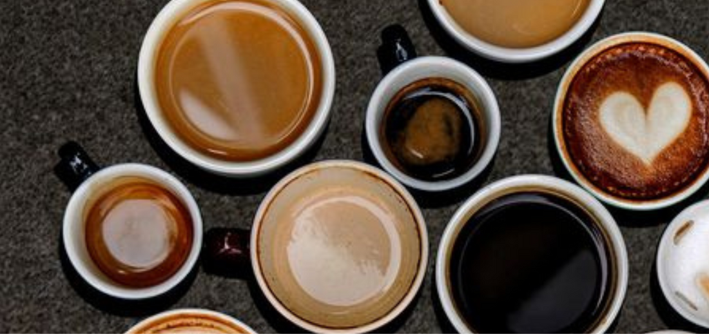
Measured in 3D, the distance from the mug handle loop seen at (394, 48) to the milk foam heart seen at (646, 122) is 13 cm.
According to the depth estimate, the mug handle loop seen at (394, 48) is 74 cm from the camera.
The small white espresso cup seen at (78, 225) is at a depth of 75 cm.
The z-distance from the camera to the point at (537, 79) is 80 cm.
